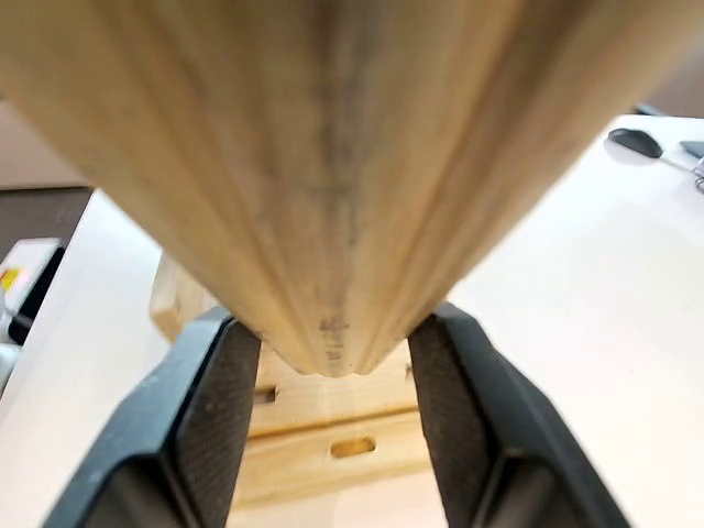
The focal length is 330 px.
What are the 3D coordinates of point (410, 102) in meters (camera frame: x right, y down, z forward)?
(0.007, -0.020, 0.037)

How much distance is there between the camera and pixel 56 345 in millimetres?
272

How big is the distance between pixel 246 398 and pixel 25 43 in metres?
0.074

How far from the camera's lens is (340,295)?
0.063 m

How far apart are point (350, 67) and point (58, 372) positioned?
0.327m

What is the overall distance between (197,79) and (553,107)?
0.040 meters

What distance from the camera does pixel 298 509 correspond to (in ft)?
0.688

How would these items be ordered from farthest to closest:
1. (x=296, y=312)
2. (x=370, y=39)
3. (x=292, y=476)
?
(x=292, y=476) → (x=296, y=312) → (x=370, y=39)

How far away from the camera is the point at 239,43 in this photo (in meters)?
0.033

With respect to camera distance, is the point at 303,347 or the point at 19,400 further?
the point at 19,400

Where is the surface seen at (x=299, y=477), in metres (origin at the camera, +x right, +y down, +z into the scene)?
(-0.027, 0.117, 0.201)

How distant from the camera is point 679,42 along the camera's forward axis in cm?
3.6

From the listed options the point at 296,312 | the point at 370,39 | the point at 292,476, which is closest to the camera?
the point at 370,39

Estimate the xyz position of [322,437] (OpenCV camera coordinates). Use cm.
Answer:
(-1.5, 9.9, 21.4)

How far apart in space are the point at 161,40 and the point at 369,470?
0.225 metres

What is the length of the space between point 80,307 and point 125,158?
33.7cm

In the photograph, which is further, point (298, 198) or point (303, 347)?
point (303, 347)

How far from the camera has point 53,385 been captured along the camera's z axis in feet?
0.820

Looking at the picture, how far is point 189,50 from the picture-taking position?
3.3 centimetres

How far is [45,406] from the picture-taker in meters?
0.239

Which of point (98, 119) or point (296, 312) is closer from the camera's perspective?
point (98, 119)

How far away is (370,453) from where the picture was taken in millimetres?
211

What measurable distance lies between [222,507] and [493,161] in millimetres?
81
